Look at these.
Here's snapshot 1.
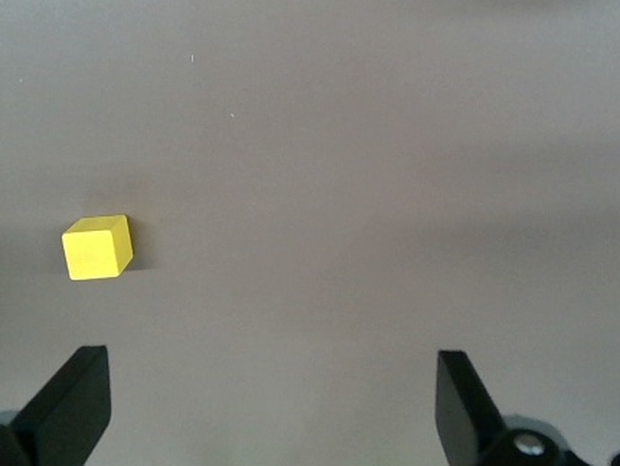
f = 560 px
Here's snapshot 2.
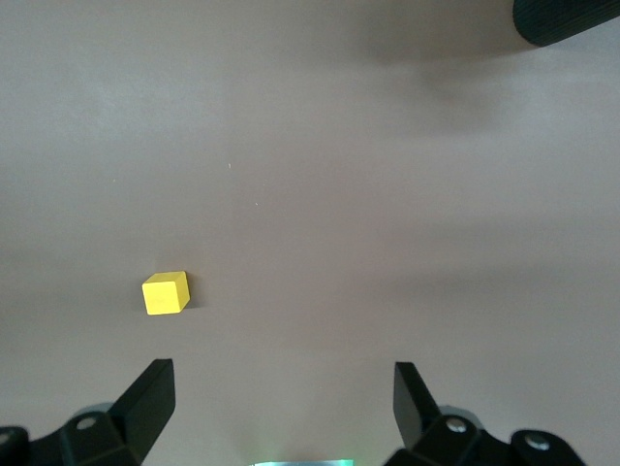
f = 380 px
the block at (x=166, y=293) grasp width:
6 centimeters
